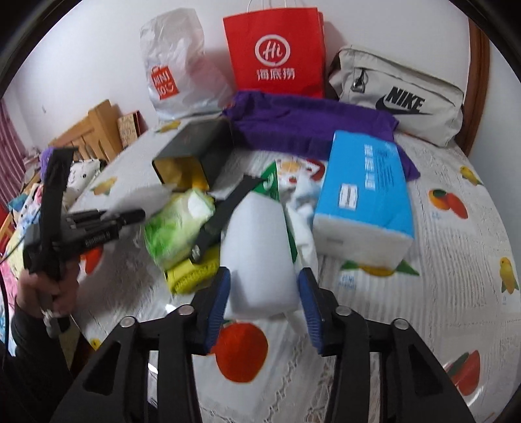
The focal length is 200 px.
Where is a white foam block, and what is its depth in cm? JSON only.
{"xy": [257, 250], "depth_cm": 12.1}
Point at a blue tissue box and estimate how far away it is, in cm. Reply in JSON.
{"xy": [368, 192], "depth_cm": 15.3}
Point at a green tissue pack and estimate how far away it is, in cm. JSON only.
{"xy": [176, 224], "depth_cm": 17.2}
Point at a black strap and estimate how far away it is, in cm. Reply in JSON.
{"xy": [225, 211], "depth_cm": 15.8}
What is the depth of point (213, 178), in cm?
26.3
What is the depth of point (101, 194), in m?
0.31
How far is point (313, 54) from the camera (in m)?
0.33
